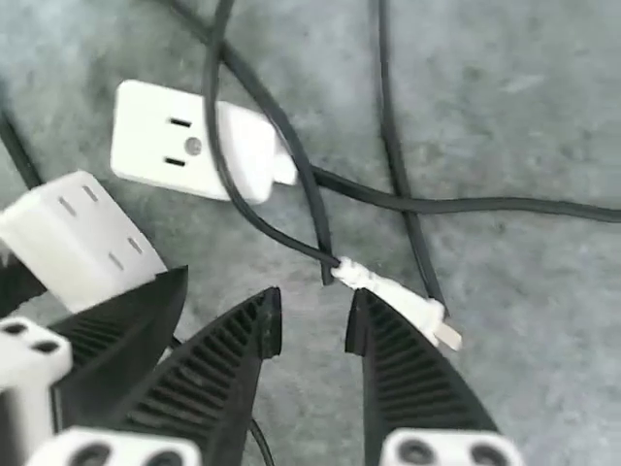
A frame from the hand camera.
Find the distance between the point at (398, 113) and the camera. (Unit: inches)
6.0 in.
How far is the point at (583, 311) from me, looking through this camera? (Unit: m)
0.176 m.
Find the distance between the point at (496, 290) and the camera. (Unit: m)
0.172 m.
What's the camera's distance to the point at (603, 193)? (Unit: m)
0.163 m.
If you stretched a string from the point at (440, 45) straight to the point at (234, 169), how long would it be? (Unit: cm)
8.0 cm.
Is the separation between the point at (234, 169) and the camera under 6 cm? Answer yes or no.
No.
